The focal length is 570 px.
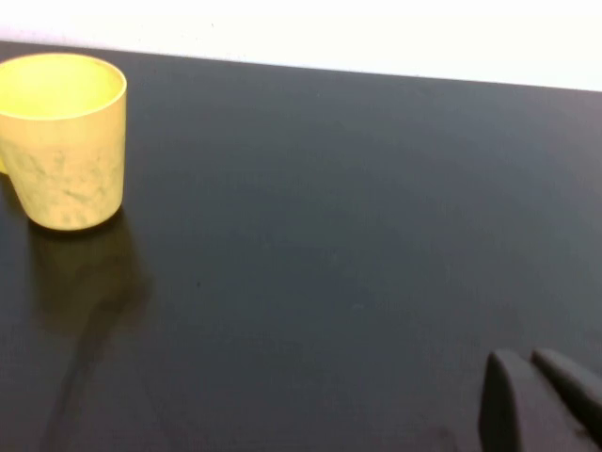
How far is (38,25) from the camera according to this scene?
58.7cm

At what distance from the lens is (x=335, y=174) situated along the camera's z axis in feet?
1.482

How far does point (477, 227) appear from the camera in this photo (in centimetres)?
42.0

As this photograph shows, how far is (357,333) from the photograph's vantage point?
0.324m

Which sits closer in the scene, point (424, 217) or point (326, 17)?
point (424, 217)

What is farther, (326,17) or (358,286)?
(326,17)

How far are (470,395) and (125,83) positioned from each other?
0.261m

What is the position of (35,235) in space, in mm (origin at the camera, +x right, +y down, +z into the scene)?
(-160, 2, 356)

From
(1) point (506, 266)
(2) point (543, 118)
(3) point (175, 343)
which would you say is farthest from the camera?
(2) point (543, 118)

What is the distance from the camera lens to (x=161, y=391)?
27.8cm

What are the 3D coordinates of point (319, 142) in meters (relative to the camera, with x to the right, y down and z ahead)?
(0.022, -0.078, 0.488)

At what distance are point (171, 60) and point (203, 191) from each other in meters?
0.232

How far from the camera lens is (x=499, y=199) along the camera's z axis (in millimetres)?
454

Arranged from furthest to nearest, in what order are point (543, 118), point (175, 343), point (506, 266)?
point (543, 118) → point (506, 266) → point (175, 343)

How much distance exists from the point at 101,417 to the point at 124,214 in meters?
0.156

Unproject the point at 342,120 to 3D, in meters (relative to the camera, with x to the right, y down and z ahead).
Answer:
(0.046, -0.105, 0.527)

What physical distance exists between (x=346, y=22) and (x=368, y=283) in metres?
0.358

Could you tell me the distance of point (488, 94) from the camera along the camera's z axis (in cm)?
61.3

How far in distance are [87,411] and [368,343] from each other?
14.9cm

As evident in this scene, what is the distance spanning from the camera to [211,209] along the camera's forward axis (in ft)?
1.301

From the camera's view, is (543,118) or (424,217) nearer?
(424,217)

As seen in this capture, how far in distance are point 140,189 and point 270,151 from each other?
117 millimetres

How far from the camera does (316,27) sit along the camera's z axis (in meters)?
0.608
